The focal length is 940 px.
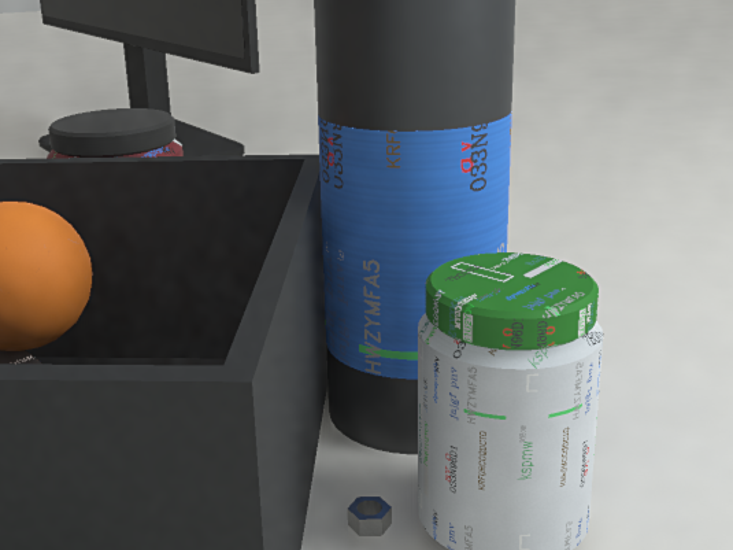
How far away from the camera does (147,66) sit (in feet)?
3.24

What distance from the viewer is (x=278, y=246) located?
36.9 centimetres

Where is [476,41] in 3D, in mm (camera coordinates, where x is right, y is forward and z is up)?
(44, 387, 95)

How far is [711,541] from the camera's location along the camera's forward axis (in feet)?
1.27

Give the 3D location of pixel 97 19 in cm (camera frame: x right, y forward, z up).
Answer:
(-30.0, 103.9, 28.5)

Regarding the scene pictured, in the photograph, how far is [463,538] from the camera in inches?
14.47

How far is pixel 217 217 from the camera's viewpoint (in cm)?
51.0

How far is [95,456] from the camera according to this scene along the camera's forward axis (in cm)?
27.4

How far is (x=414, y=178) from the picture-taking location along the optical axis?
0.40 metres

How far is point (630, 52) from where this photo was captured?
1.59m

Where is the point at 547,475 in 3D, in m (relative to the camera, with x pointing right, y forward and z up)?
(0.066, 0.353, -0.074)

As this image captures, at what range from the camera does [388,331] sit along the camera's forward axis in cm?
42.9
